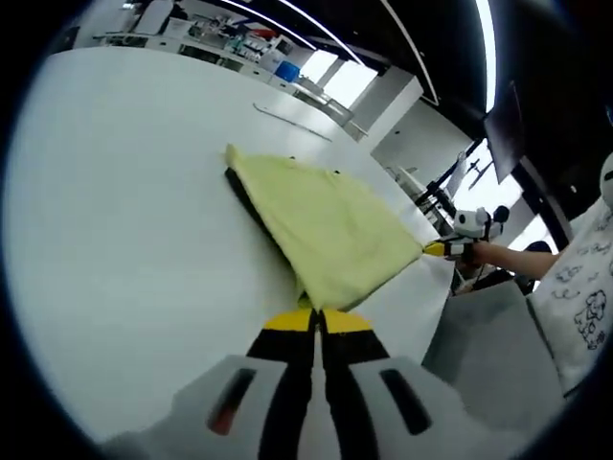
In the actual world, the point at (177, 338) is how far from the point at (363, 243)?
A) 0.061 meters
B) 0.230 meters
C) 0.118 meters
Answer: B
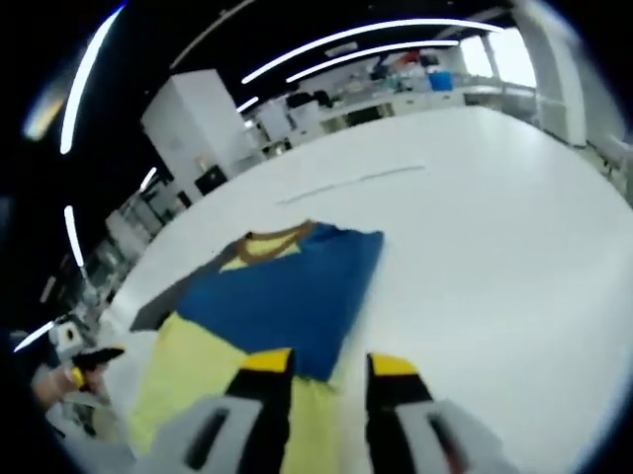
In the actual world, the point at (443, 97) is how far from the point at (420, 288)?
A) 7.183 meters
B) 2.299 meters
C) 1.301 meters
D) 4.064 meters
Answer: B
